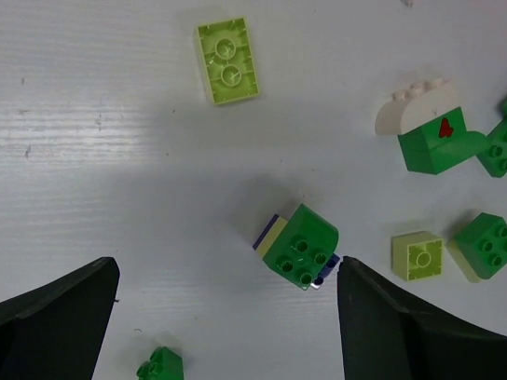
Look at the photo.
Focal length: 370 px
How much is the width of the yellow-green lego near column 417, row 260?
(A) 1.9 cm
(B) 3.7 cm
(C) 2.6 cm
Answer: B
